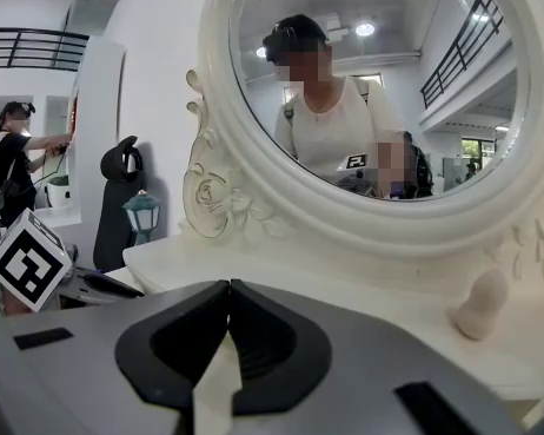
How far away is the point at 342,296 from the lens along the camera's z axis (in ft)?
0.65

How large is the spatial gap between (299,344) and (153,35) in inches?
42.99

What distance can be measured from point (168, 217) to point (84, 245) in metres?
0.69

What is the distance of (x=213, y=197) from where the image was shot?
0.830ft

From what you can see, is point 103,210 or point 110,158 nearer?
point 110,158

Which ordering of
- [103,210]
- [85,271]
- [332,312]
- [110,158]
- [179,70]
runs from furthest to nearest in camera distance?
[103,210] → [110,158] → [179,70] → [85,271] → [332,312]

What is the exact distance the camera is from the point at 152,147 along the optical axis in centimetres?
53.2

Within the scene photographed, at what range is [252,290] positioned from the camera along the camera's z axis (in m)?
0.10

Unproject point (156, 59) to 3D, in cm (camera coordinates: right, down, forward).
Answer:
(-44.9, -64.8, 45.4)

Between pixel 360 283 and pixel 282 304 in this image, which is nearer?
pixel 282 304

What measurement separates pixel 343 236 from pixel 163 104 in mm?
666

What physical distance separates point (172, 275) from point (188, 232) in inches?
5.35

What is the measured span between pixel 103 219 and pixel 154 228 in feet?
1.93

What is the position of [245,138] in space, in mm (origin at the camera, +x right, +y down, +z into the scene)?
(-32, -103, 215)

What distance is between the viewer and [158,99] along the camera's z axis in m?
0.47

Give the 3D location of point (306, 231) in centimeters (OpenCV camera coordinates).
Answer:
(4.3, 1.8, 22.3)

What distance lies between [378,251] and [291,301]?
0.14 m

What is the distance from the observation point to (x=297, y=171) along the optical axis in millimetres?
201

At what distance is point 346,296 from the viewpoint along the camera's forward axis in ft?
0.65

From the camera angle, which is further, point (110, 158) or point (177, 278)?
point (110, 158)

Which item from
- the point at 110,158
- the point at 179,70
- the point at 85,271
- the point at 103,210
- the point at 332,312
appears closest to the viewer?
the point at 332,312

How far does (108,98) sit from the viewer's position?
62.9 centimetres

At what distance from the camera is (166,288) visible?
0.17 meters
